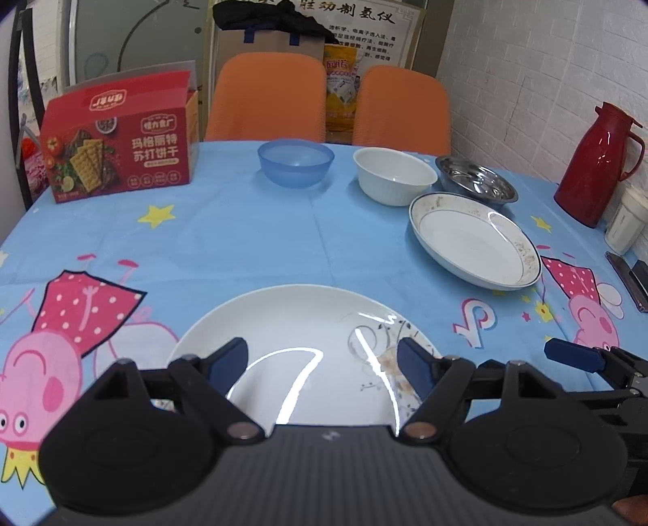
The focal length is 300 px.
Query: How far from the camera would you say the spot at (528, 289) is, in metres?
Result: Approximately 0.306 metres.
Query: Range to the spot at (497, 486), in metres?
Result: Approximately 0.038 metres.
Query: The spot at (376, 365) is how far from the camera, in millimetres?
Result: Approximately 202 millimetres.
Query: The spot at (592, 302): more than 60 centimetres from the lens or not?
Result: No.
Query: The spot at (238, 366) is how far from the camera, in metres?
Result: Approximately 0.125 metres.
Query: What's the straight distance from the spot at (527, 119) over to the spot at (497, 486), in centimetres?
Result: Approximately 105.6 centimetres.
